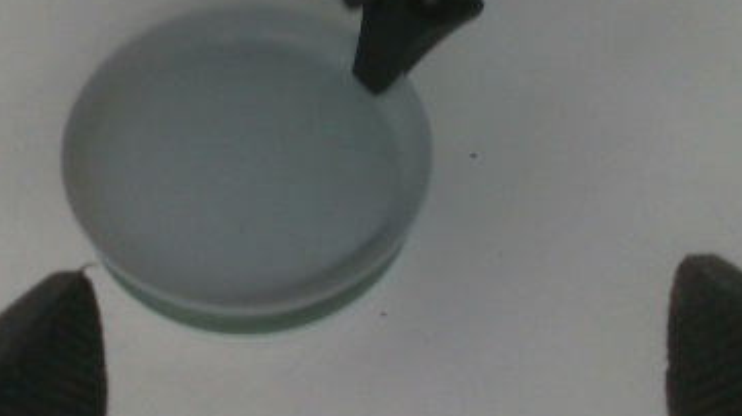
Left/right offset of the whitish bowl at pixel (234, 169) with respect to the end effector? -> Maybe 6.9 cm left.
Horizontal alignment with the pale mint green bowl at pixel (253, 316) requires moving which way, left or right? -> Looks like left.
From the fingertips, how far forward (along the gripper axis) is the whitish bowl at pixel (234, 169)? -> 36.4 cm forward.
